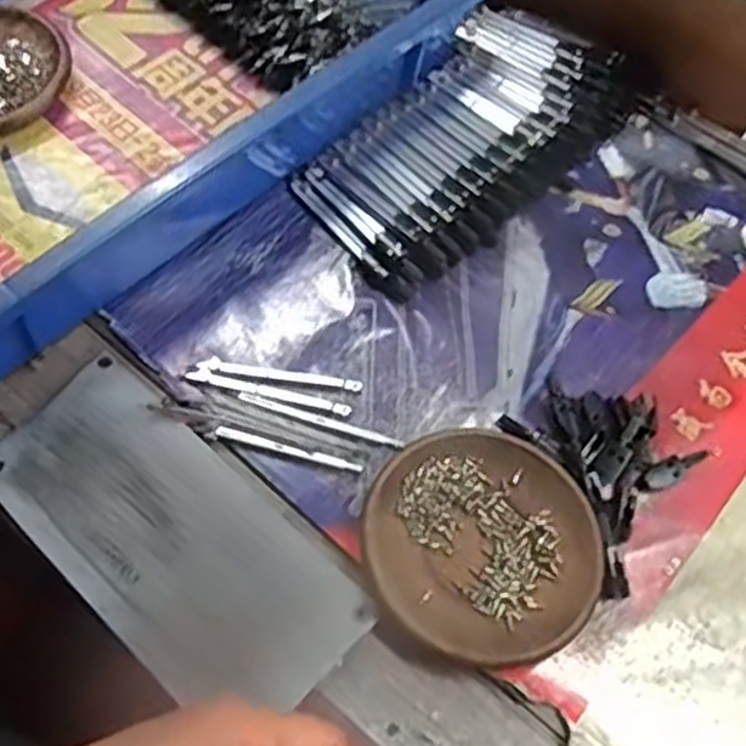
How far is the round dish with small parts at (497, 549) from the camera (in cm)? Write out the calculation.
Endpoints: (358, 547), (604, 547)
Actual size ≈ 12.2 cm
Size in pixels = 604 - 358 = 246 px
Focal length ≈ 830 px
Depth = focal length · actual size / size in pixels = 830 · 12.2 / 246 = 41.2 cm
